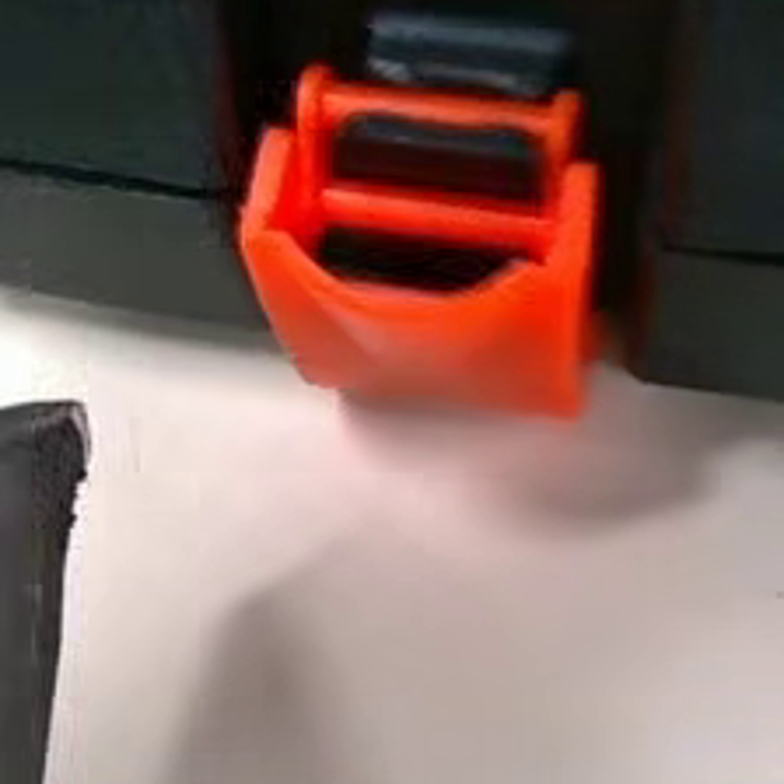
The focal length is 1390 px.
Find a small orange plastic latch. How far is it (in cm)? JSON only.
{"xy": [498, 344], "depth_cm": 10.8}
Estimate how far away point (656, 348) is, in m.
0.120
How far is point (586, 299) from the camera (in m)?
0.112
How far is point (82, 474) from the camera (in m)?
0.099
